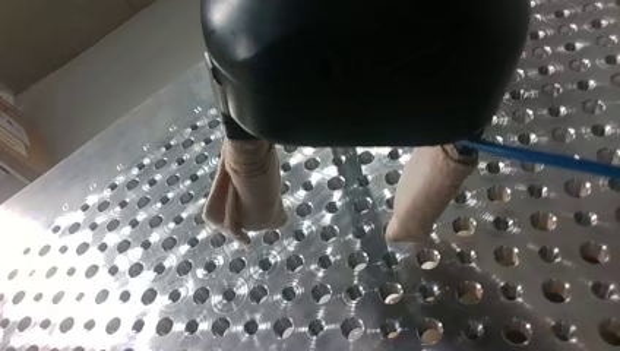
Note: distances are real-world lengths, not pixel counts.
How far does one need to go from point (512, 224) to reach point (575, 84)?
0.081m

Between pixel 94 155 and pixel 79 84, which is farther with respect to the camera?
pixel 79 84

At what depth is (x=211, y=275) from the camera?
0.204 metres

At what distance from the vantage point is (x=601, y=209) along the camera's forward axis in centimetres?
16.4

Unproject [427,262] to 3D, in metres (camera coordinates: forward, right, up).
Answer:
(0.174, 0.044, -0.029)

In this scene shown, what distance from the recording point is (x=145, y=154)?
11.00 inches

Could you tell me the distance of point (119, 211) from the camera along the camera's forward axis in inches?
9.99

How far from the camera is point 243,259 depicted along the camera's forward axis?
20.4cm

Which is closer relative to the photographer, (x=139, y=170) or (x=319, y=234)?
(x=319, y=234)

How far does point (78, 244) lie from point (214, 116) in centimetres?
10.8

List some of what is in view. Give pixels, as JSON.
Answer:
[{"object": "blue cable", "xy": [541, 158]}]

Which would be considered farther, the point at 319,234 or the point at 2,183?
the point at 2,183

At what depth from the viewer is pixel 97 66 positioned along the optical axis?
6.614 ft

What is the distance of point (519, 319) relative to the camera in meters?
0.150

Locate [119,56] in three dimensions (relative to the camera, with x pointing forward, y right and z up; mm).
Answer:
(2003, -880, 597)

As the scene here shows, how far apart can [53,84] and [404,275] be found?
7.571 ft

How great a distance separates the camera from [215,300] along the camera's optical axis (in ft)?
0.640

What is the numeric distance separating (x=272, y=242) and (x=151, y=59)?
74.43 inches
